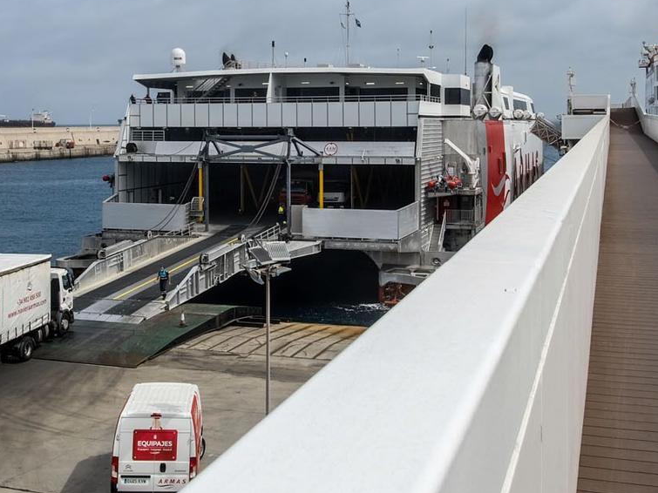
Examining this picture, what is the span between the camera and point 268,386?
17.0 metres

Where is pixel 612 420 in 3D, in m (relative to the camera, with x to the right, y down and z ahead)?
(1.91, 1.14, 5.98)

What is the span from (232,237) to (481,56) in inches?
1001

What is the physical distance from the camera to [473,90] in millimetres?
46909

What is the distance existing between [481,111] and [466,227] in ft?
38.6

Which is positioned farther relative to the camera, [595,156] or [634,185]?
[634,185]

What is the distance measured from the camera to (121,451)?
46.9 feet

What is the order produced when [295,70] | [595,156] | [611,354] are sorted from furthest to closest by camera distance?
[295,70] → [595,156] → [611,354]

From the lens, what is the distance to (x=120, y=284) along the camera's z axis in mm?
28471

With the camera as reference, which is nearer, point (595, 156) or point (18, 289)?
point (595, 156)

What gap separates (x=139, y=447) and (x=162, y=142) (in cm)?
2180

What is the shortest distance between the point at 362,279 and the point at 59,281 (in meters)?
15.1

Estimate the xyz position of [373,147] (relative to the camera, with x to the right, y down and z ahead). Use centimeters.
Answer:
(171, -399, 3274)

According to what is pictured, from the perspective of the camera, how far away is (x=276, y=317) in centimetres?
3105

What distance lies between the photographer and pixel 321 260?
36.1 meters

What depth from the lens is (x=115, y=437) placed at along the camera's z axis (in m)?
15.5

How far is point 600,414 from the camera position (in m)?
6.09

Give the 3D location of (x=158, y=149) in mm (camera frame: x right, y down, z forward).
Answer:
(-7073, -4083, 33993)

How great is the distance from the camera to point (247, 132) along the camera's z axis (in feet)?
113

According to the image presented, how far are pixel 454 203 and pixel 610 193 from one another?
2092 cm

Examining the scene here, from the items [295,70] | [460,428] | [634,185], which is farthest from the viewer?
[295,70]

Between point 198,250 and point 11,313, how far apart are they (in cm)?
1093
